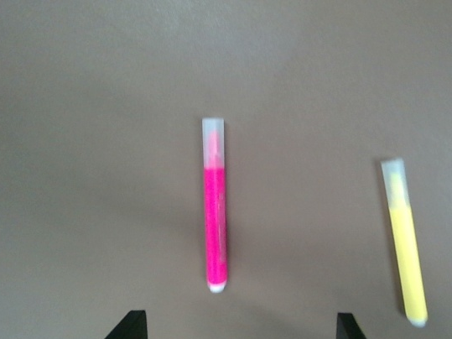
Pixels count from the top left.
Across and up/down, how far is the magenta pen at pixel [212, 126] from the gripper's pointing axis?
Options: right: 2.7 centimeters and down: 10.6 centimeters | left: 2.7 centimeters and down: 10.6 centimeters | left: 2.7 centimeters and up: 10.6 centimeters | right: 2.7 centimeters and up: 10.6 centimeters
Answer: left: 2.7 centimeters and up: 10.6 centimeters
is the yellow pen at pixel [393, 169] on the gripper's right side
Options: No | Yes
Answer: Yes
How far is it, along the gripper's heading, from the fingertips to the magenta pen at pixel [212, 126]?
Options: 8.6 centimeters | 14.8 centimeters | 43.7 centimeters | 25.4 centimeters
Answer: 8.6 centimeters
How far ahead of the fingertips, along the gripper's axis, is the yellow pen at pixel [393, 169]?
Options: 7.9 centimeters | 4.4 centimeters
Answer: 7.9 centimeters
